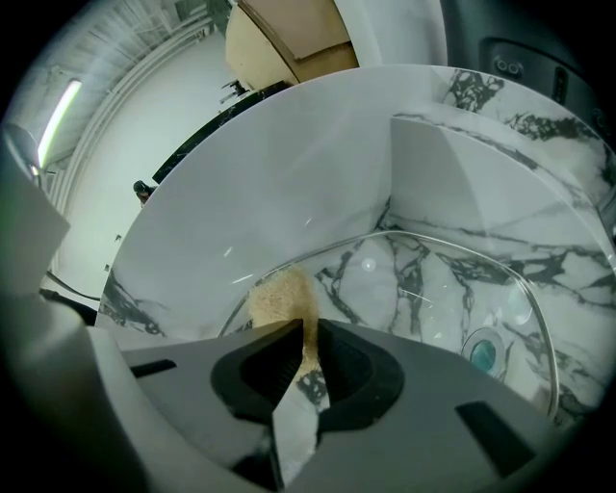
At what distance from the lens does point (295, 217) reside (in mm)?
107

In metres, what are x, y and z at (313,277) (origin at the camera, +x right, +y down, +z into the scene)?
(0.004, 0.037, 0.179)

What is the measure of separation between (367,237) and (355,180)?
0.089 m

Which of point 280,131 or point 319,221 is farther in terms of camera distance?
point 319,221

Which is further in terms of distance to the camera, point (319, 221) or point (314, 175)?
point (319, 221)

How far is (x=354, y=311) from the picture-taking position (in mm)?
143

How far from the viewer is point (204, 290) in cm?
10.5

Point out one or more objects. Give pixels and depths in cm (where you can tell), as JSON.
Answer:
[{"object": "glass pot lid", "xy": [433, 278]}, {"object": "knob", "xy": [484, 352]}, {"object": "sponge", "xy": [281, 298]}, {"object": "sink", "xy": [428, 306], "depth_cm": 11.7}]

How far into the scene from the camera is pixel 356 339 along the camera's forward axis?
0.237 ft

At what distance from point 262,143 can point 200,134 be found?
0.462m

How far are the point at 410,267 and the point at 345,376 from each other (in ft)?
0.430

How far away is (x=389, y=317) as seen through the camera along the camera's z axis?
12.8 cm

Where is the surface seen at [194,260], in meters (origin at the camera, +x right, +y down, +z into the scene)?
(-0.080, 0.009, 0.085)

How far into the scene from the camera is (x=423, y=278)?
0.436ft

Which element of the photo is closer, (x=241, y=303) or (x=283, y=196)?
(x=283, y=196)

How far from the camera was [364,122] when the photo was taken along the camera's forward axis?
0.262 feet

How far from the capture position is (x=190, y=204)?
0.064 m

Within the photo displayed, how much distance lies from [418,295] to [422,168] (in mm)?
121
